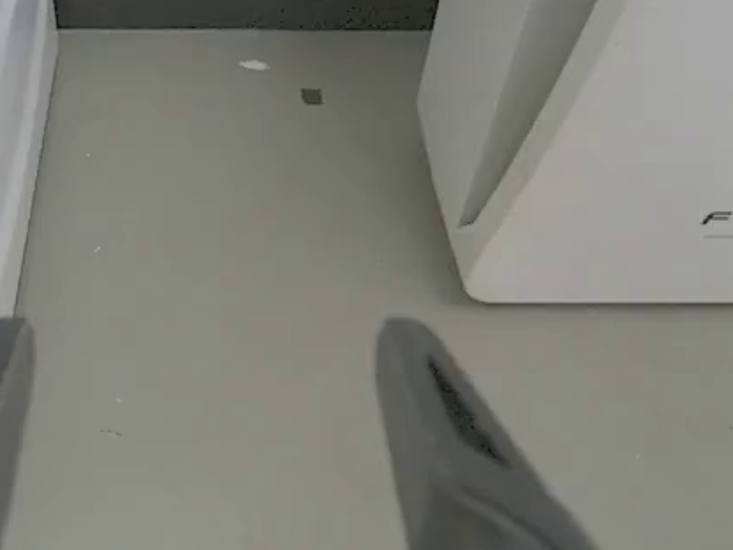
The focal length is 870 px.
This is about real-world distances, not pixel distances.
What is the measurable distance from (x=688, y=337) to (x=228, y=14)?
18.65 inches

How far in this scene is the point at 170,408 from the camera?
0.519 meters

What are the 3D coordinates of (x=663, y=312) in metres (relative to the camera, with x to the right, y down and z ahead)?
(0.196, 0.026, 0.633)

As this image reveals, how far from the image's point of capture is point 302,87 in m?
0.762

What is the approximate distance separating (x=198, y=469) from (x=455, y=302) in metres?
0.217

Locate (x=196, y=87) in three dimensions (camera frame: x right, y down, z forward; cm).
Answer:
(-14.6, -16.4, 74.7)

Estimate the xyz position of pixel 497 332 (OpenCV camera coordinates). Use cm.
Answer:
(8.5, 3.8, 60.1)

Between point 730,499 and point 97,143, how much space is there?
0.503m

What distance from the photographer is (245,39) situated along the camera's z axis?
806 mm

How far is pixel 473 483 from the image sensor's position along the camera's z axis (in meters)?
0.088

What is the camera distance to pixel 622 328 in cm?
61.8

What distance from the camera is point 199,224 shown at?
0.632 m

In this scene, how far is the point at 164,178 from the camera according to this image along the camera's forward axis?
661mm

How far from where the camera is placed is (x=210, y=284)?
1.949 ft

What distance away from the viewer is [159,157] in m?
0.678

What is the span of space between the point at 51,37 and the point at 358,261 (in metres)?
0.350

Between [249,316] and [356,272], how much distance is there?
8.7 cm

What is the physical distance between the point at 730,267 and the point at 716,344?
0.058 meters
